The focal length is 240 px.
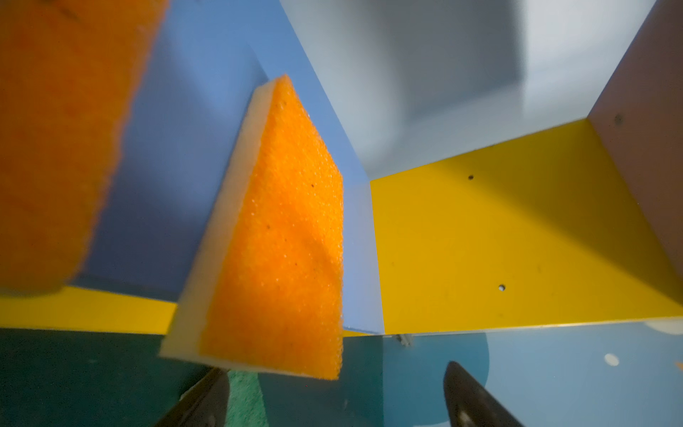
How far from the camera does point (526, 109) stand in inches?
13.38

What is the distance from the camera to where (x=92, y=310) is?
150 millimetres

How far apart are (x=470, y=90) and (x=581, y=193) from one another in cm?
18.2

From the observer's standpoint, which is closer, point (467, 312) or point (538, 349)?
point (467, 312)

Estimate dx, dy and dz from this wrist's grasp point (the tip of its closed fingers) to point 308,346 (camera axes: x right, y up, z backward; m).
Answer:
(-0.010, 0.012, 0.002)

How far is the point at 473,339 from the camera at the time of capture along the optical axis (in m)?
0.766

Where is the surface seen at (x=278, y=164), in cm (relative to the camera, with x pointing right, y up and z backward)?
(-2.3, 2.7, -9.6)

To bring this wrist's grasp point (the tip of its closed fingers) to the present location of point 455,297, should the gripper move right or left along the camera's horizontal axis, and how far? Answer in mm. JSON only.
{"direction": "right", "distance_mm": 130}

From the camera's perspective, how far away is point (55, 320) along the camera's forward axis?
5.31 inches

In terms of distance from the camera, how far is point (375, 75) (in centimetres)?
32.9

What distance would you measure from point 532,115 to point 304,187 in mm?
403

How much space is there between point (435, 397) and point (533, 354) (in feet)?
0.991

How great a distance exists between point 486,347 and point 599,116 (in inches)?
26.95

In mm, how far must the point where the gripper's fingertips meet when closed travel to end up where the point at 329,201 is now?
82

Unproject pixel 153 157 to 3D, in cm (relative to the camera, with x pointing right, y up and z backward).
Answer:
(-5.3, 2.2, -6.9)

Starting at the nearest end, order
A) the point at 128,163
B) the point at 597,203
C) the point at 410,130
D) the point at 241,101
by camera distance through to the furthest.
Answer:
the point at 128,163 → the point at 241,101 → the point at 597,203 → the point at 410,130

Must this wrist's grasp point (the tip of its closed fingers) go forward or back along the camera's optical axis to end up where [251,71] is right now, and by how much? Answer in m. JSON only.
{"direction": "forward", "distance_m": 0.030}

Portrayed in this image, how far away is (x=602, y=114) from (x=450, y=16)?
18.7 centimetres

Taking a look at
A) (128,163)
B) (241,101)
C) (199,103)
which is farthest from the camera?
(241,101)

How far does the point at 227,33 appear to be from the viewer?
0.366ft

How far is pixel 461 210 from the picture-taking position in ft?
0.937

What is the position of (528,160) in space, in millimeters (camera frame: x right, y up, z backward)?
(221, 82, -274)

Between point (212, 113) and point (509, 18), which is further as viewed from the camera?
point (509, 18)

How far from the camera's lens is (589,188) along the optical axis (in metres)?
0.243

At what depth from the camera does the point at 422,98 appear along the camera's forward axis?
1.125 feet

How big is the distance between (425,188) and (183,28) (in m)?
0.284

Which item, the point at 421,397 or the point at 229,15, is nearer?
the point at 229,15
